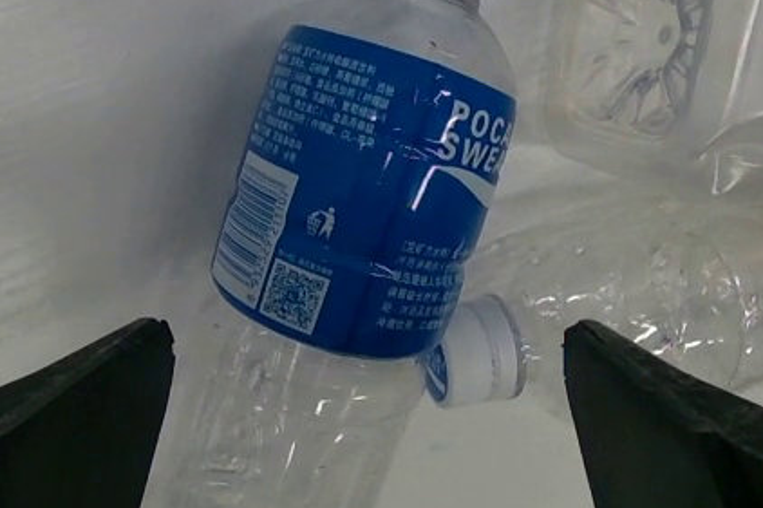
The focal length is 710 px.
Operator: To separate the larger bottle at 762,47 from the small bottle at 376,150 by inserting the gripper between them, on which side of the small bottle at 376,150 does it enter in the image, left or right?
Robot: right
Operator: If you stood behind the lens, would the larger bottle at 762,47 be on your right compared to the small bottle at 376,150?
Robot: yes
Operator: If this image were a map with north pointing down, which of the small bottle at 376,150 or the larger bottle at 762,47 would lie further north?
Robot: the small bottle
